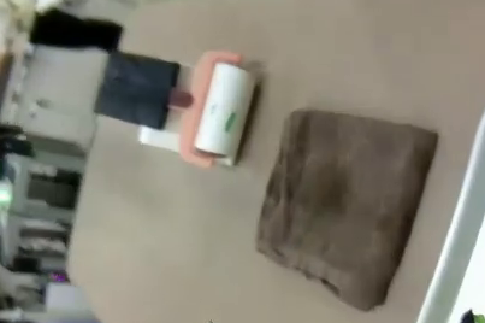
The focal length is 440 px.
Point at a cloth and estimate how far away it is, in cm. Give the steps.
Location: (347, 180)
Opposite edges: (316, 280), (365, 119)
Apparent size = √((365 - 316)² + (280 - 119)²) = 168 px
Physical size ≈ 15.2 cm
Depth = focal length × physical size / apparent size = 440 × 15.2 / 168 = 39.8 cm
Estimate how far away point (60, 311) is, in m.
2.066
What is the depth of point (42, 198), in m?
1.995
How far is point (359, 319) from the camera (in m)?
0.372
